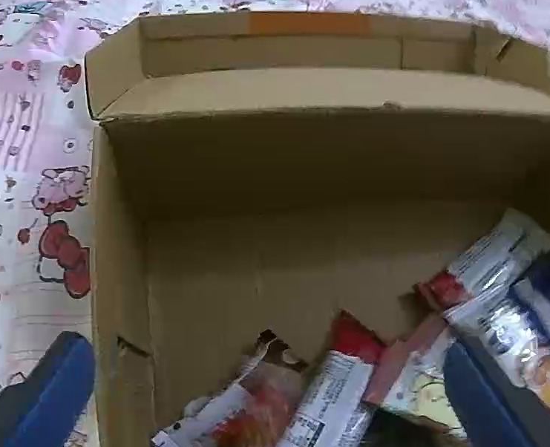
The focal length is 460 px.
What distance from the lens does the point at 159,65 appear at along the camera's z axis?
12.81 inches

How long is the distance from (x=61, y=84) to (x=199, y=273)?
269 mm

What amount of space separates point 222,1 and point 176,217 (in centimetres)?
40.3

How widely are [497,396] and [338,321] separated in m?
0.17

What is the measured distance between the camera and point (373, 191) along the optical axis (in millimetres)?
262

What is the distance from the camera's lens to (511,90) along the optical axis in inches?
9.75

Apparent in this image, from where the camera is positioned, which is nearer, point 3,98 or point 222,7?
point 3,98

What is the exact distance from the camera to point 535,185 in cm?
27.8

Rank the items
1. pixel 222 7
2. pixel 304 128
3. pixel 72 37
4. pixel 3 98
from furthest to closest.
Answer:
pixel 222 7 → pixel 72 37 → pixel 3 98 → pixel 304 128

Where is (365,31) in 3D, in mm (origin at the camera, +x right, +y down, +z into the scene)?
(74, -154, 342)

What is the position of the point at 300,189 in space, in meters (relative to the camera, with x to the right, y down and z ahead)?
(0.014, -0.018, 0.249)

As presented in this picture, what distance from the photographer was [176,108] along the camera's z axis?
18.0cm

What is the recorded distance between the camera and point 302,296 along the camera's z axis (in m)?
0.26

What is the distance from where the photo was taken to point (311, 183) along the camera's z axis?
0.24m

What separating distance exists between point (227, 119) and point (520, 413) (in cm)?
14.8

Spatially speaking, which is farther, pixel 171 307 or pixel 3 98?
pixel 3 98

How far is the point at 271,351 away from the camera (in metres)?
0.23

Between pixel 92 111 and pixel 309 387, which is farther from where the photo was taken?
pixel 309 387

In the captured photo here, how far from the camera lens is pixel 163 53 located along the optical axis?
0.32 metres

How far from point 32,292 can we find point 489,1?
72.9 cm

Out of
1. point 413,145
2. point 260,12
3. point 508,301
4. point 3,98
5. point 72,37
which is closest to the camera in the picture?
point 413,145

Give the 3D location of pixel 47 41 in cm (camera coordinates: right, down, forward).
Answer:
(-23.7, -18.8, 40.8)

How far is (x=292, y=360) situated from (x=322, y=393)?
0.03 meters
